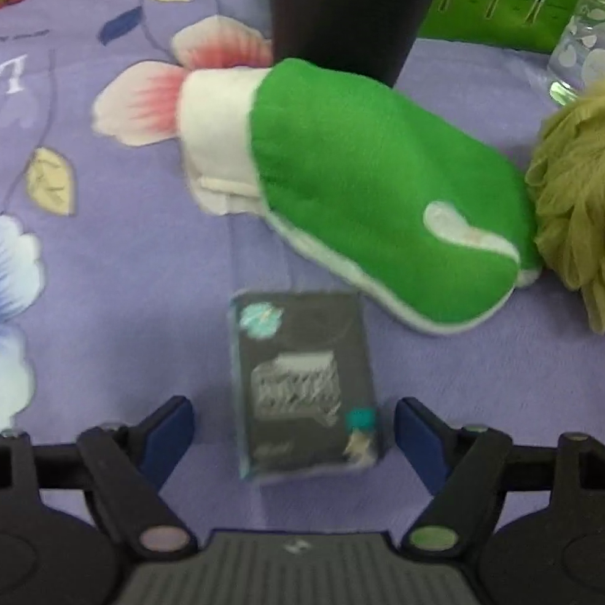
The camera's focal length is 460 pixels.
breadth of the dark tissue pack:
44 millimeters
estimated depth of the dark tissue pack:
142 millimeters
